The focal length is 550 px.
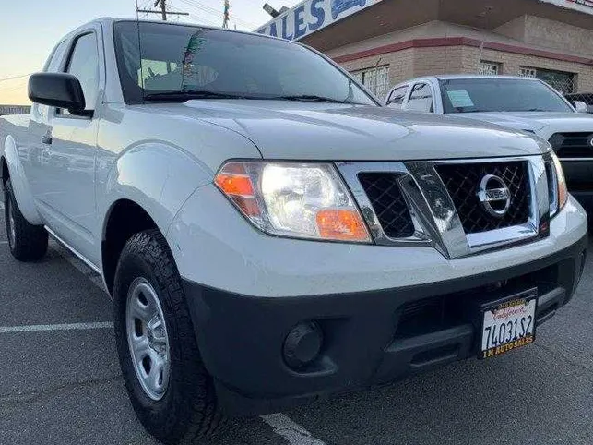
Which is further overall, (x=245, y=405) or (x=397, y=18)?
(x=397, y=18)

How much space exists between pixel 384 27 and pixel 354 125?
47.0 feet

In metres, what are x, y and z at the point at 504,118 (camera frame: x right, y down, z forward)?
(1.86, -0.93, 4.89)

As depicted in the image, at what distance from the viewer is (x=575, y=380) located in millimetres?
2673

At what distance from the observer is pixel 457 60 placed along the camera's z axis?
43.5 feet

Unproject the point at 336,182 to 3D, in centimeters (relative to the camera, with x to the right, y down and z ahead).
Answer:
(13, -13, 173)

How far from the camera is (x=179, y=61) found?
9.35 feet

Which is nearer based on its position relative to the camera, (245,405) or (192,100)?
(245,405)

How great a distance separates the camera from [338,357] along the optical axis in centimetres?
170

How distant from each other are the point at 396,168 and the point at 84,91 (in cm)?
206

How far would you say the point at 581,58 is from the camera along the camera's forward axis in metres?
16.1

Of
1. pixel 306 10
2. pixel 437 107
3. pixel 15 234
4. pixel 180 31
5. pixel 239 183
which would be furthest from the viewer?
pixel 306 10

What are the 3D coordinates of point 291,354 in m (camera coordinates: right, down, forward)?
(-0.01, 0.40, 1.67)

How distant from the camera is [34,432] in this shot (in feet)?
7.27

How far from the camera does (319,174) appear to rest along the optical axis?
1.73 meters

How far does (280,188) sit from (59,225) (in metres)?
2.15

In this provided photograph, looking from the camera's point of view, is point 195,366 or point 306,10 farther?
point 306,10

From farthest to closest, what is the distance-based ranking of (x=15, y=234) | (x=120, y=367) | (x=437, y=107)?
1. (x=437, y=107)
2. (x=15, y=234)
3. (x=120, y=367)

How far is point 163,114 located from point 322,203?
2.75ft

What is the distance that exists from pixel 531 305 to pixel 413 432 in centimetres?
69

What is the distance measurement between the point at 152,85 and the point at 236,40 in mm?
825

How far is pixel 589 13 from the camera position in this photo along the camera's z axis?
1557 centimetres

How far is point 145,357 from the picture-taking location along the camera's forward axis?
2267mm
